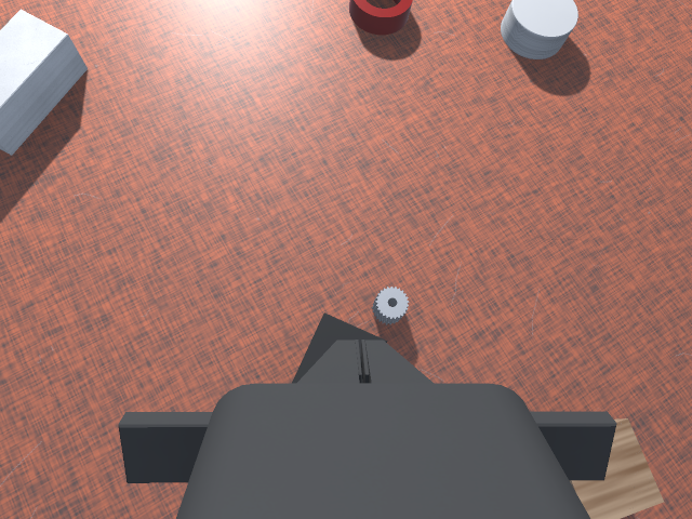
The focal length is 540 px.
the spot at pixel (151,205) depth value: 37 cm
which nearer the block @ (32,75) or the cube @ (621,480): The cube
more remote of the spot at pixel (660,27) and the gear @ (394,301): The spot at pixel (660,27)
depth of the spot at pixel (606,215): 40 cm
the cylinder @ (539,26) observed depth: 41 cm
point-to-point distance the block @ (32,75)–the gear @ (394,301): 28 cm
line length the cube @ (621,480) to the cylinder @ (539,26): 32 cm
the spot at pixel (348,138) camera distance: 40 cm
